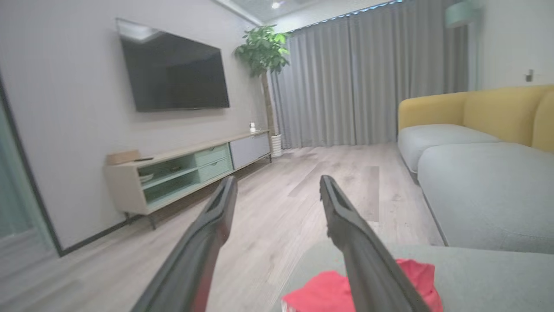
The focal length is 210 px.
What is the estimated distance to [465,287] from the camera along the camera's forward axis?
339 mm

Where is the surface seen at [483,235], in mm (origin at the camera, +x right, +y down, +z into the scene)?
(586, 198, 572)

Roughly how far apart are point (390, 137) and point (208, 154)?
2862 mm

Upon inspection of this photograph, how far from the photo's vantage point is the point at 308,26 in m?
3.458

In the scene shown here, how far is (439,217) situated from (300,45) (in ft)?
11.673

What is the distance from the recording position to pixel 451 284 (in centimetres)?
35.2

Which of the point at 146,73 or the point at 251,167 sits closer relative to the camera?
the point at 146,73

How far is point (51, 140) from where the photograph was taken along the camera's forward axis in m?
1.295

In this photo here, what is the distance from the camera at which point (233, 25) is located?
9.645 ft

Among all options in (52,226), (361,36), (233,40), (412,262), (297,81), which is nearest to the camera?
(412,262)

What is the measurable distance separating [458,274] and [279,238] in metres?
0.952

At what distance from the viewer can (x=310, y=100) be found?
148.98 inches

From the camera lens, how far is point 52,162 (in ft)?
4.267

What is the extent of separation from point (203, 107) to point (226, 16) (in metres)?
1.492

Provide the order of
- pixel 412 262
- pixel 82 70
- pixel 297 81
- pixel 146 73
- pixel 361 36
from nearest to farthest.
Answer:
pixel 412 262 < pixel 82 70 < pixel 146 73 < pixel 361 36 < pixel 297 81

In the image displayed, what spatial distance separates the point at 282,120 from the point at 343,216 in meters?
4.117

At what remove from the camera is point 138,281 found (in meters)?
1.028

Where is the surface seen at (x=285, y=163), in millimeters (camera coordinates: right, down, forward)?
(114, -34, 2999)

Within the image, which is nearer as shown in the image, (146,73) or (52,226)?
(52,226)

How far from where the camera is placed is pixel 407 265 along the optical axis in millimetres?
337

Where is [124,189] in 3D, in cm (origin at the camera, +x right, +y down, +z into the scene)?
(-111.8, 16.9, 152.0)

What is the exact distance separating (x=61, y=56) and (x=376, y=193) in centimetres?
242.3

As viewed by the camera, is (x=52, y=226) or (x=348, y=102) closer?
(x=52, y=226)
